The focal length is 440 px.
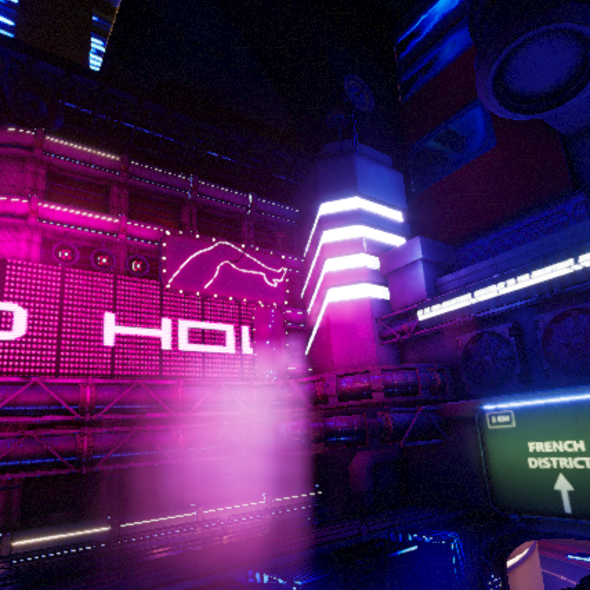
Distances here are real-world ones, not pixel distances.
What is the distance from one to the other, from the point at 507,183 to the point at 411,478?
78.2ft

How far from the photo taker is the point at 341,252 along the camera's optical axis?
117 feet

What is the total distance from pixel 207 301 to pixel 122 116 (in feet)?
66.7

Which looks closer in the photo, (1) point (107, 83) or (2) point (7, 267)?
(2) point (7, 267)

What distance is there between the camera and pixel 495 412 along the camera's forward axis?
2309cm

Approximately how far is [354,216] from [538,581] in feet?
104

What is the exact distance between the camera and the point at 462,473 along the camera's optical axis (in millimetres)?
24811

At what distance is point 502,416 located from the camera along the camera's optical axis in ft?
74.6

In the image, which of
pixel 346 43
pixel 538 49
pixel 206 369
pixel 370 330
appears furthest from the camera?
pixel 346 43

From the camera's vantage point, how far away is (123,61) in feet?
214

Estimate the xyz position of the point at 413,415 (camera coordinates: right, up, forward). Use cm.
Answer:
(695, -707, 2508)

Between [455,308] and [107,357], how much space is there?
21.4m

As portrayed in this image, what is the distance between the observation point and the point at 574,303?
24.1 metres

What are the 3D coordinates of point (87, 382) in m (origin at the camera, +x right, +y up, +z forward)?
(-11.10, -4.76, 23.74)

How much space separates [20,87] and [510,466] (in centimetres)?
3684

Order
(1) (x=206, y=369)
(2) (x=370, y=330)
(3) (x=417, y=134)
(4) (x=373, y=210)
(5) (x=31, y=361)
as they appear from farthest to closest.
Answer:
(3) (x=417, y=134), (4) (x=373, y=210), (2) (x=370, y=330), (1) (x=206, y=369), (5) (x=31, y=361)

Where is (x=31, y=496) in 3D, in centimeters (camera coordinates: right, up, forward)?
(-1427, -1100, 2352)

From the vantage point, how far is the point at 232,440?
25.1 metres

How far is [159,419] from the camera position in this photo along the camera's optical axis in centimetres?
2734

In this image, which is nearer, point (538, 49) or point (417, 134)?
point (538, 49)

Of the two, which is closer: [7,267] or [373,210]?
[7,267]

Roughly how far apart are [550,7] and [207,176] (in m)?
31.7

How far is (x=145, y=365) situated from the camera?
27.2 metres
